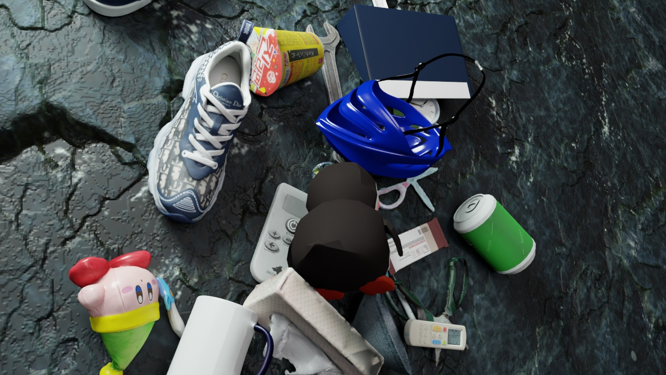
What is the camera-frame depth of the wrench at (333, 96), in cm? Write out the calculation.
Opposite edges: (311, 25), (339, 161)
Actual span across the line of sight ≈ 23.9 cm
Span in pixels = √((339 - 311)² + (161 - 25)²) = 139 px
Focal length ≈ 480 px
Distance = focal length · actual span / span in pixels = 480 · 23.9 / 139 = 82.5 cm
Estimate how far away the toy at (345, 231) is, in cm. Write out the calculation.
Opposite edges: (340, 162), (340, 298)
Actual span across the line of sight ≈ 18.6 cm
Span in pixels = 298 - 162 = 136 px
Distance = focal length · actual span / span in pixels = 480 · 18.6 / 136 = 65.6 cm
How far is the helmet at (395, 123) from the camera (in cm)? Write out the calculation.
Opposite edges: (343, 157), (483, 66)
Actual span across the line of sight ≈ 25.4 cm
Span in pixels = √((483 - 343)² + (157 - 66)²) = 167 px
Distance = focal length · actual span / span in pixels = 480 · 25.4 / 167 = 73.0 cm
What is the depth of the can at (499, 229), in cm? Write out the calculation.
Opposite edges: (463, 201), (527, 267)
Actual span across the line of sight ≈ 16.4 cm
Span in pixels = √((527 - 463)² + (267 - 201)²) = 92 px
Distance = focal length · actual span / span in pixels = 480 · 16.4 / 92 = 85.6 cm
